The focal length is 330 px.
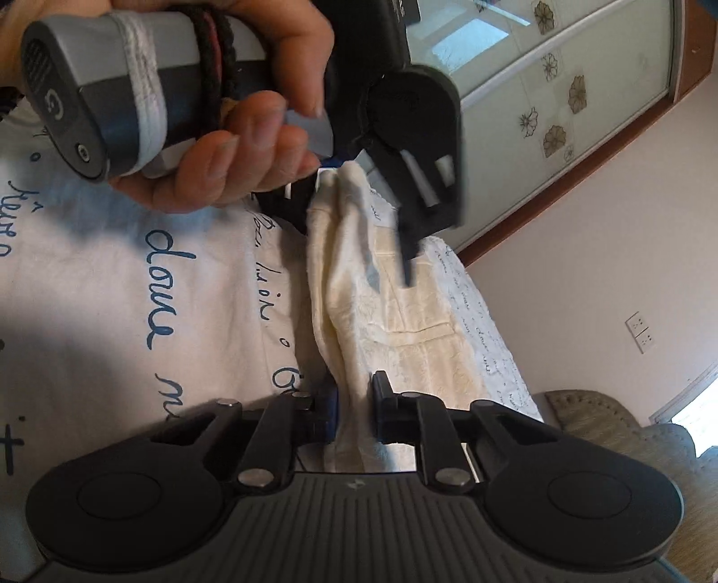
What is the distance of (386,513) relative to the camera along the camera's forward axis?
4.9 cm

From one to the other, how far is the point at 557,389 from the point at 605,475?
1504 mm

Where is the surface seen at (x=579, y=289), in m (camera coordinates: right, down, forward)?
(1.000, -0.062, 1.265)

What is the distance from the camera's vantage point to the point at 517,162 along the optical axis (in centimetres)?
111.6

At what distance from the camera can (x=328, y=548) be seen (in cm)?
4.1

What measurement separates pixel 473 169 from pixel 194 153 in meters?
1.183

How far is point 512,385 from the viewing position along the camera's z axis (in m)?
0.589

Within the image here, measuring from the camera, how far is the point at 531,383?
4.355ft

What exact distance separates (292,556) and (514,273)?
161.8cm

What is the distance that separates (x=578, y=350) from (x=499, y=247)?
2.035 ft

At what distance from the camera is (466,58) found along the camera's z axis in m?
0.625

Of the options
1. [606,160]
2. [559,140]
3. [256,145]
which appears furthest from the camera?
[606,160]

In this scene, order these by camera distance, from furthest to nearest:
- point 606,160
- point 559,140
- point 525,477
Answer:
point 606,160
point 559,140
point 525,477

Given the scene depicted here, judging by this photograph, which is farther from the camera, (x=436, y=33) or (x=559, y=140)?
(x=559, y=140)

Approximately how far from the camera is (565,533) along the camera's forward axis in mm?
37

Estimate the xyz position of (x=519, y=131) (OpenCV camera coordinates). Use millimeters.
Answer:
(569, -601, 961)

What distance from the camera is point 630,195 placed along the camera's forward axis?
113.9cm

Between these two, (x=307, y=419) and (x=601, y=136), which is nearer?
(x=307, y=419)

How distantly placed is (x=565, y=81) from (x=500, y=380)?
1021 millimetres

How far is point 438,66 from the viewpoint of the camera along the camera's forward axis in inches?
24.88

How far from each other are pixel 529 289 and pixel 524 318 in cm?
13.4

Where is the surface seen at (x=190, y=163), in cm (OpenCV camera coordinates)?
(-4.1, -3.5, 7.1)
